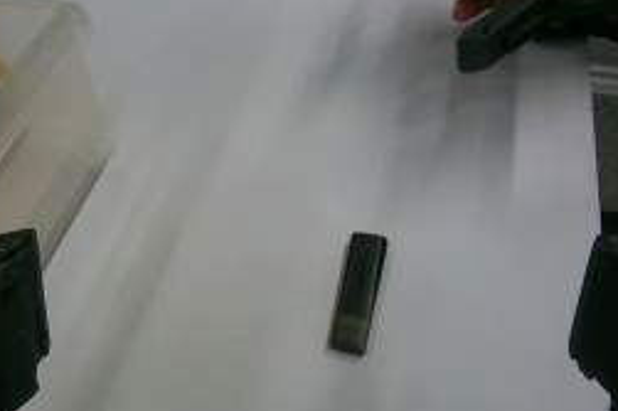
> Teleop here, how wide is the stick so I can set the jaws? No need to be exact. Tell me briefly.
Somewhere near 2 cm.
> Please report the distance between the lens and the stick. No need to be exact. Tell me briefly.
About 25 cm from the camera.
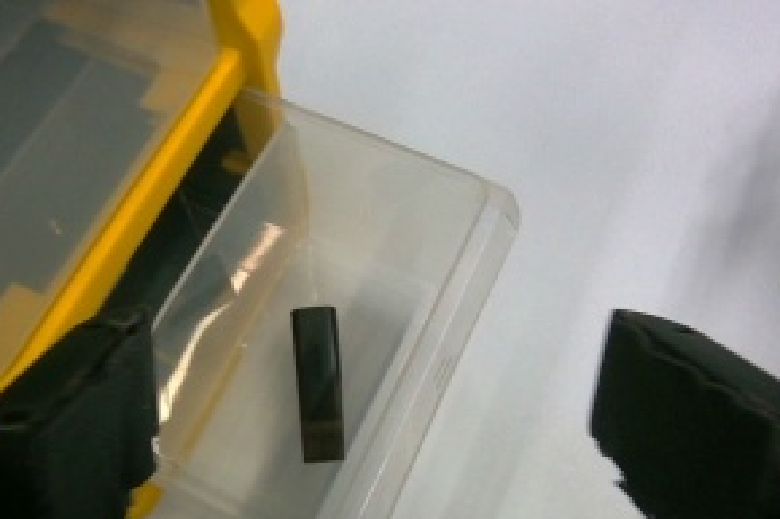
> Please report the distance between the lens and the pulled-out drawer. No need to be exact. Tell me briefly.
About 16 cm from the camera.
